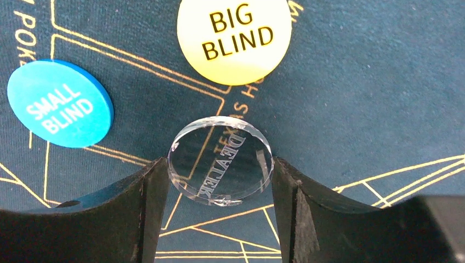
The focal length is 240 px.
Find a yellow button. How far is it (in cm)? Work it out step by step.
Position in the image: (234, 31)
Opposite edges: (179, 42), (289, 42)
Apparent span = 289 − 179 = 110 px
Physical span ≈ 5.0 cm
Depth = focal length × physical span ÷ apparent span = 240 × 5.0 ÷ 110 = 10.9 cm
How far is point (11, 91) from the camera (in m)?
0.119
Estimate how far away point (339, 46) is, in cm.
11.6
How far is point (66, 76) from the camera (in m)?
0.116
